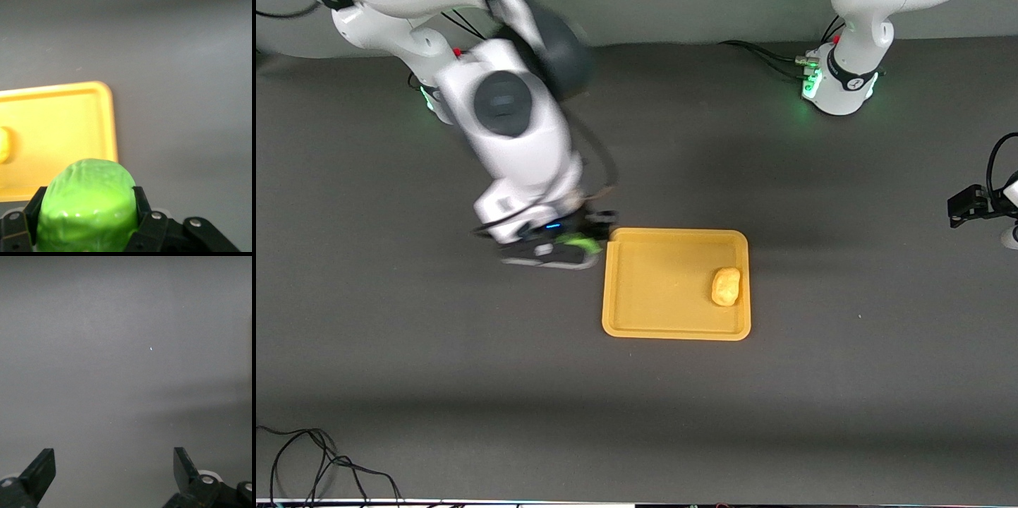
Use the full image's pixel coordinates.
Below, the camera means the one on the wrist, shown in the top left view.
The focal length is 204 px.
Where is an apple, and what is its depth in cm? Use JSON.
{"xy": [87, 204], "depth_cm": 11.2}
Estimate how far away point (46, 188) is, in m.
0.156
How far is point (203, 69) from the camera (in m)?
0.456
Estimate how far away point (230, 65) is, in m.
0.453
